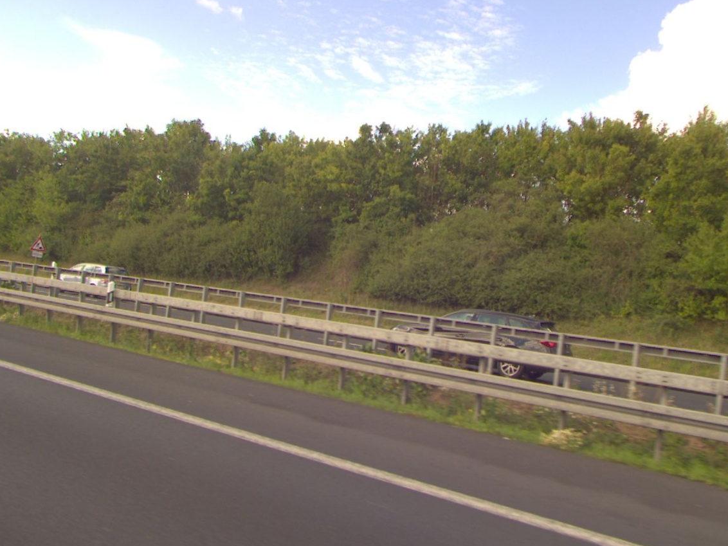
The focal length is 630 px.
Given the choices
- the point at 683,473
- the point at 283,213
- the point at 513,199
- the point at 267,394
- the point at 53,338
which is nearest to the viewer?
the point at 683,473

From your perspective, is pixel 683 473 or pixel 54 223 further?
pixel 54 223

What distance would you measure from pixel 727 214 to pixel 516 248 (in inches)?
385

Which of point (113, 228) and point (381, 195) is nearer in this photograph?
point (381, 195)

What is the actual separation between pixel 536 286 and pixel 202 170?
90.2 feet

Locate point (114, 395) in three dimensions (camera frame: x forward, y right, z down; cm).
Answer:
(807, -314, 149)

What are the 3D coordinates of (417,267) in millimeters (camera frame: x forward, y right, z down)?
(34182, 2910, -277)

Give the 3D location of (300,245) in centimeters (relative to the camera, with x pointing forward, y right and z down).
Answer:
(4088, -406, -166)

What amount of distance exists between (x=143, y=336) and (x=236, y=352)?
549cm

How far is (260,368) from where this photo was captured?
1244 cm

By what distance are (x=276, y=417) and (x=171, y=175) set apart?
1888 inches

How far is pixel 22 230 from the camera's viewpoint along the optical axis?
186 feet

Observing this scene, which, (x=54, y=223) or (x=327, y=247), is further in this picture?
(x=54, y=223)

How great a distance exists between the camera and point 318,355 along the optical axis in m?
11.2

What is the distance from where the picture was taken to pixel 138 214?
51013 millimetres

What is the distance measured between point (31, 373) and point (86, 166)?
53300 millimetres

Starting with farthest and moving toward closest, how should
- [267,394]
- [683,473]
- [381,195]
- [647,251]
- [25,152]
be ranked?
[25,152], [381,195], [647,251], [267,394], [683,473]

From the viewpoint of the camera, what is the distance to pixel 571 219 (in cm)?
3859

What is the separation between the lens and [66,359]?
10.8m

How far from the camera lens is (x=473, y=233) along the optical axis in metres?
34.7

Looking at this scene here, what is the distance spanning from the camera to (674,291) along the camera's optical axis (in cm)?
2815

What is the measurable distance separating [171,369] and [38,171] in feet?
198

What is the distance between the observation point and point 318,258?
41761 mm
